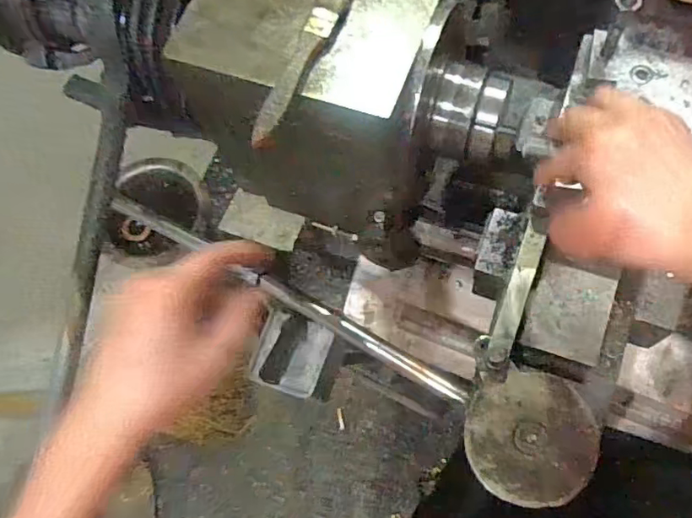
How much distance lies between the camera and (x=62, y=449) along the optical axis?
0.306m

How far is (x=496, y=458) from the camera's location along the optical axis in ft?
1.297

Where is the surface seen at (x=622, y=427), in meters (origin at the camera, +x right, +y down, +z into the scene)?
(0.300, 0.183, 0.553)

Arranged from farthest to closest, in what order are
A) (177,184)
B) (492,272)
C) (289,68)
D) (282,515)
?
(282,515) → (177,184) → (492,272) → (289,68)

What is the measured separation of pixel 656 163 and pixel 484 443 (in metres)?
0.235

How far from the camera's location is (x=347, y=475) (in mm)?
1245

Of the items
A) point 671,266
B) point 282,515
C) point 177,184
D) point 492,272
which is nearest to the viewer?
point 671,266

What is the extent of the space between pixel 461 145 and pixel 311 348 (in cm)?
34.1

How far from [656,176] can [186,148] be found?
62.9 cm

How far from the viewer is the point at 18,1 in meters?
0.548

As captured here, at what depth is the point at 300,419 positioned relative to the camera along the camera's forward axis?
130.2cm

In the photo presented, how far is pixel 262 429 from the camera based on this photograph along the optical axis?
1.303 m

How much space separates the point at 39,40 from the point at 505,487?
576 millimetres

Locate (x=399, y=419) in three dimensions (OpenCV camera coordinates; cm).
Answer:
(12.8, 38.4, 126.6)

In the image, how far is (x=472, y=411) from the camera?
1.361 feet

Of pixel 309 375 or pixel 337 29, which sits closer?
pixel 337 29

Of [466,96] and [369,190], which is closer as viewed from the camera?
[466,96]

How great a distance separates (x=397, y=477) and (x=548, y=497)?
920 millimetres

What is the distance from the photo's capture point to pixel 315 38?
15.85 inches

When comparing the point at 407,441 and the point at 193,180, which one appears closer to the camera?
the point at 193,180

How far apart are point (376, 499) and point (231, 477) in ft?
1.119

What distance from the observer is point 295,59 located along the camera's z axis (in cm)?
39.7

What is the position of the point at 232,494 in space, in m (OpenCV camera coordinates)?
(-0.260, 0.549, 1.257)
